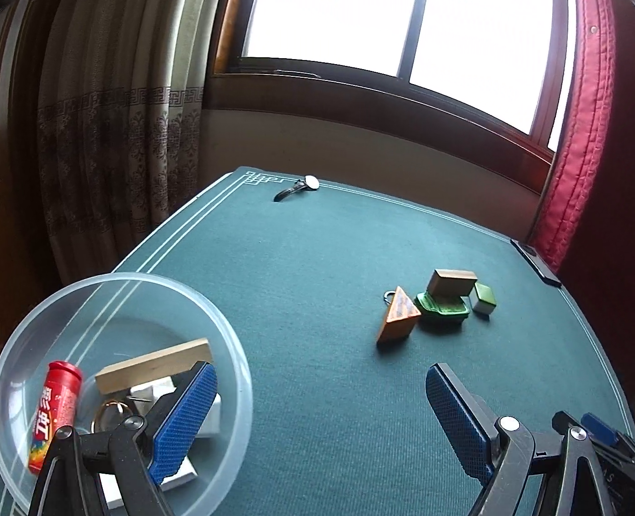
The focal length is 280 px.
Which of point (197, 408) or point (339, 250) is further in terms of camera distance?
point (339, 250)

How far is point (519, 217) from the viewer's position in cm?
71.1

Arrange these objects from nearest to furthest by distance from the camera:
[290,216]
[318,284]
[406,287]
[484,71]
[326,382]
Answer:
[326,382] → [318,284] → [406,287] → [290,216] → [484,71]

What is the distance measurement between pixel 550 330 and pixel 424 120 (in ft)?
1.94

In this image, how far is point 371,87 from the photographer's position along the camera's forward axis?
27.54 inches

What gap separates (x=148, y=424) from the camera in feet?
0.20

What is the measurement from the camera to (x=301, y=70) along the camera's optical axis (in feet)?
2.29

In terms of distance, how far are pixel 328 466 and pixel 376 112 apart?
29.61 inches

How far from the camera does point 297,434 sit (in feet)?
0.53

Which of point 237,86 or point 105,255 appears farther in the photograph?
point 105,255

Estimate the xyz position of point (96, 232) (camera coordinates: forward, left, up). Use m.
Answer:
(0.706, 0.727, 0.106)

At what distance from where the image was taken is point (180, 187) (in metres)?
0.78

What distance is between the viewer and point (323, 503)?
0.402 ft

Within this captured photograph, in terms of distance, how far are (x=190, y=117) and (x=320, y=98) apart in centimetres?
37.3

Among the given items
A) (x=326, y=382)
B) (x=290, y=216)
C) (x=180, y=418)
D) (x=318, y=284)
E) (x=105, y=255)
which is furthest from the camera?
(x=105, y=255)

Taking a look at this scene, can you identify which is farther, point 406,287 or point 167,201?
point 167,201

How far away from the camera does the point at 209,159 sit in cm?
78.7

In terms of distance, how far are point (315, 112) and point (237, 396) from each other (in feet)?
2.38

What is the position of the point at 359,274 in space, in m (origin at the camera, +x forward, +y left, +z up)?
(0.329, -0.050, -0.020)

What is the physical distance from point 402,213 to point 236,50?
72.3 cm

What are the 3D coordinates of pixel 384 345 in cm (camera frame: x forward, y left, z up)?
(24.3, -6.2, -8.0)

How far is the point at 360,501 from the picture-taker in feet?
0.41

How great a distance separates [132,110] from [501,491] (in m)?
0.89
